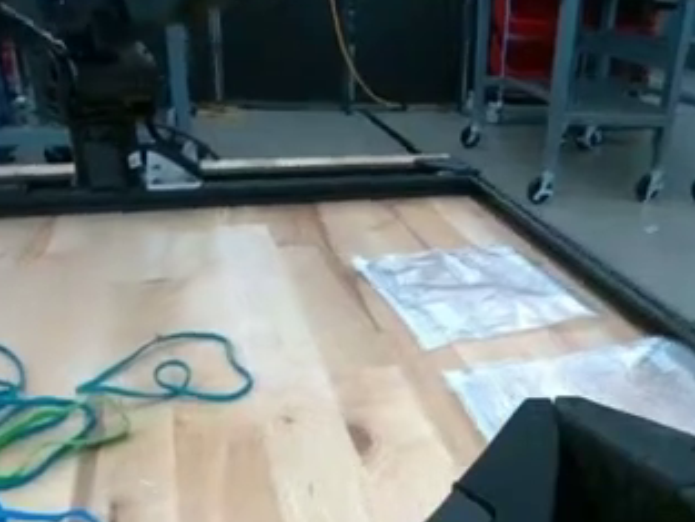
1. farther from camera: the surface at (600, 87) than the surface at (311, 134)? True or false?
false
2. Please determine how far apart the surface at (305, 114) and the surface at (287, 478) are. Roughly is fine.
roughly 463cm
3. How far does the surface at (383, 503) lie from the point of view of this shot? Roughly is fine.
roughly 33cm
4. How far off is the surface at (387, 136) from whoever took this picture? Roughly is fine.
roughly 431cm
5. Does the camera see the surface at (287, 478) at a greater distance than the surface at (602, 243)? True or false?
false
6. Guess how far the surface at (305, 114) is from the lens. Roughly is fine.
roughly 486cm
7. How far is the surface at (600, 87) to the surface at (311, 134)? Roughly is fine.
roughly 165cm
